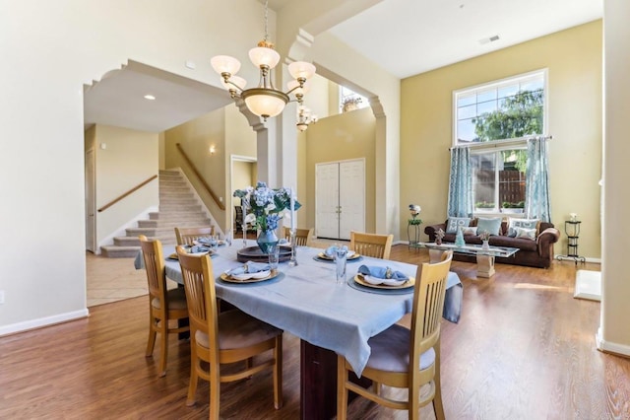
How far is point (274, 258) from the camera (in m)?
1.974
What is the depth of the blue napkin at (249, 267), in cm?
180.1
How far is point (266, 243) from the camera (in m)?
2.172
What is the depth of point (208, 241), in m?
2.674
